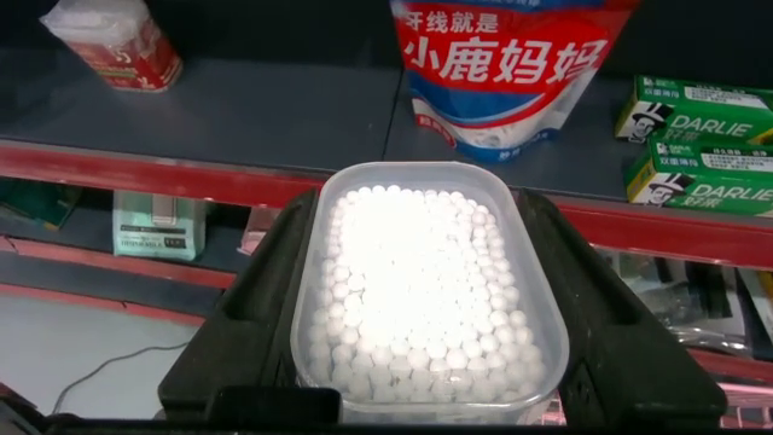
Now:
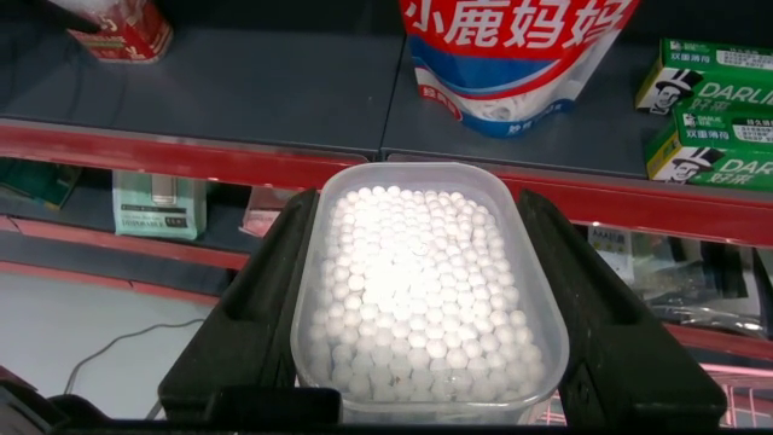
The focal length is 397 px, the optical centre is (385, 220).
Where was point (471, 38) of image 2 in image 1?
[464, 73]
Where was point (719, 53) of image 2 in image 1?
[687, 89]
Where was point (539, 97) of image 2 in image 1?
[526, 126]
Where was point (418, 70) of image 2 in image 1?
[415, 101]
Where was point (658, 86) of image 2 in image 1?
[635, 117]
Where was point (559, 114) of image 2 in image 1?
[546, 142]
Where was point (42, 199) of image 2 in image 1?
[42, 220]
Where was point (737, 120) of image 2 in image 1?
[704, 149]
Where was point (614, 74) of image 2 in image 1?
[595, 105]
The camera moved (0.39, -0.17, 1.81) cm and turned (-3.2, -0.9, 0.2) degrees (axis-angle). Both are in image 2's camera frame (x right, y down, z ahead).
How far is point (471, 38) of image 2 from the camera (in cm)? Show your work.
In image 1: (464, 73)
Lens distortion: small
Without the rotation = (464, 73) rotated by (3.2, 0.9, -0.2) degrees = (472, 46)
Shift in y = 46 - 38 = 8 px, too small to triangulate
Estimated depth ≈ 24.7 cm
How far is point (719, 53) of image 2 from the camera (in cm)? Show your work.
In image 1: (687, 89)
Lens distortion: small
Without the rotation = (687, 89) rotated by (3.2, 0.9, -0.2) degrees = (703, 61)
Shift in x = 703 - 719 = -16 px
Pixels from centre = 703 - 385 = 318 px
Depth = (focal length * move right - pixels from centre * move ahead) / shift = (397 * 0.39 - 318 * 1.81) / (-16) = (154.83 - 575.58) / (-16) = -420.75 / (-16) = 26.3 cm
